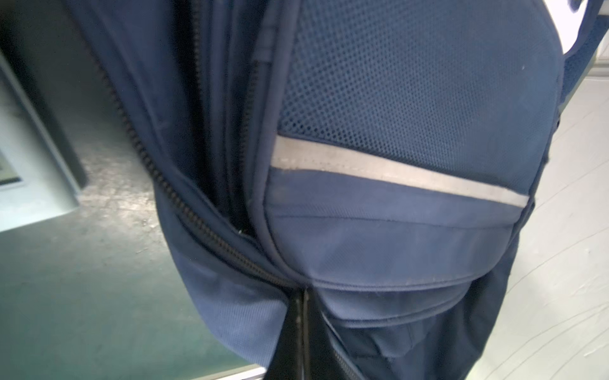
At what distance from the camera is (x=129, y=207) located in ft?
0.38

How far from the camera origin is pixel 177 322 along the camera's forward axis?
0.16m

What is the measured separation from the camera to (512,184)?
0.15 metres

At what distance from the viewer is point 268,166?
73 mm

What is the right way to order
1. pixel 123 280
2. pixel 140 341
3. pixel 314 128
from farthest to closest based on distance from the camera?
pixel 140 341 > pixel 123 280 > pixel 314 128

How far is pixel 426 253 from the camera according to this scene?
12.0 centimetres

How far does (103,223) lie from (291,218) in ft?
0.34

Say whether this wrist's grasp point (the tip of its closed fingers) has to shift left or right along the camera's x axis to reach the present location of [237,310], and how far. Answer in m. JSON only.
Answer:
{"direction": "left", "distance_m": 0.030}

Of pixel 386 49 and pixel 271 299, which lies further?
pixel 271 299

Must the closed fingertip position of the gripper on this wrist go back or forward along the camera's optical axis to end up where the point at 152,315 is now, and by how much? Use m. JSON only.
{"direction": "forward", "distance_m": 0.050}

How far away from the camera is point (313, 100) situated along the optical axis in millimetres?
66

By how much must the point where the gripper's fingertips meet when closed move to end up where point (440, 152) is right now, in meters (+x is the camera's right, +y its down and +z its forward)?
(0.064, -0.065, 0.003)

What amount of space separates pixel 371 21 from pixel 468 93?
0.07 meters

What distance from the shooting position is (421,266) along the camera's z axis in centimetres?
12.0

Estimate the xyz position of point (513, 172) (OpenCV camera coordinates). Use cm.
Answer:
(14.7, -0.9, 14.9)

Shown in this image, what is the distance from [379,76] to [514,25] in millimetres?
96

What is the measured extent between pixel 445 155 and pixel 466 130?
20 mm

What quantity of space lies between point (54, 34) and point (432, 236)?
0.620ft

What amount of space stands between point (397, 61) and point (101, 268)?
173 millimetres

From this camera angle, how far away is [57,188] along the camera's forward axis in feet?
0.29

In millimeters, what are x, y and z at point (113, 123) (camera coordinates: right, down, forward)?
(-88, -27, 98)

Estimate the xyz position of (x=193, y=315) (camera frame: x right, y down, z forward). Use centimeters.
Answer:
(-8.4, 9.3, 16.3)

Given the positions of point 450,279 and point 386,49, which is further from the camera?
point 450,279

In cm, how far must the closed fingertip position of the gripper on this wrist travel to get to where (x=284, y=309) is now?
0.9

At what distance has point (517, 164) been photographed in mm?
150

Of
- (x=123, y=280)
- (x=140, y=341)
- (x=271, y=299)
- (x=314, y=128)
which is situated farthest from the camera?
(x=140, y=341)

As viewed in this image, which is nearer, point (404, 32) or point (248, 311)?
point (404, 32)
